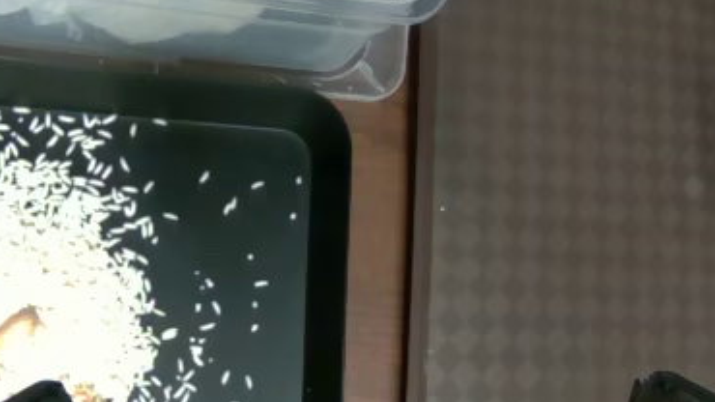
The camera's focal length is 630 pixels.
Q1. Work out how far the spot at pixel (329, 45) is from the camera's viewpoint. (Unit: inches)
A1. 10.6 inches

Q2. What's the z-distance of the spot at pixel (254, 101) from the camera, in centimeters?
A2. 29.2 centimeters

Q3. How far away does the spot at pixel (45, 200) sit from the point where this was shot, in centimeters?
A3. 27.6 centimeters

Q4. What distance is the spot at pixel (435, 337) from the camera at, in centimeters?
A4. 31.5 centimeters

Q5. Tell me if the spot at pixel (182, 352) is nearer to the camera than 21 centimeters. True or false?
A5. false

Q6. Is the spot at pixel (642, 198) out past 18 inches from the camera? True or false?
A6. false

